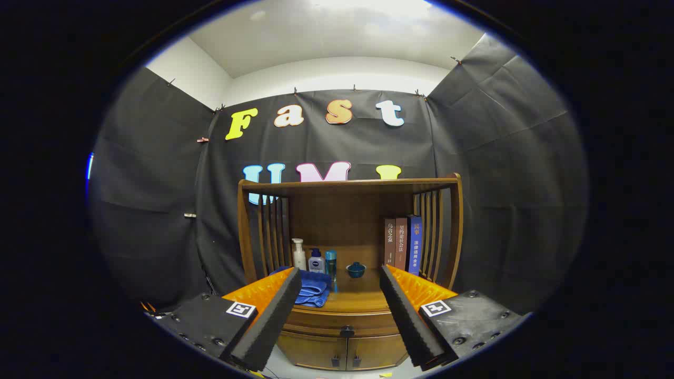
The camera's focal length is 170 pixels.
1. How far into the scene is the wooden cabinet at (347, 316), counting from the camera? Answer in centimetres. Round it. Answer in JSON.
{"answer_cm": 33}
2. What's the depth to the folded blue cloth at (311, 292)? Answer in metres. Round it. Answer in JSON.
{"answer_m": 0.40}
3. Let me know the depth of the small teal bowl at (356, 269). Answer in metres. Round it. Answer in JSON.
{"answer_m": 0.57}
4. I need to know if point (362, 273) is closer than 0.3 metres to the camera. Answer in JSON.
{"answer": false}
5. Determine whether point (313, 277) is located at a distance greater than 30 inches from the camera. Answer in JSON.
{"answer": false}
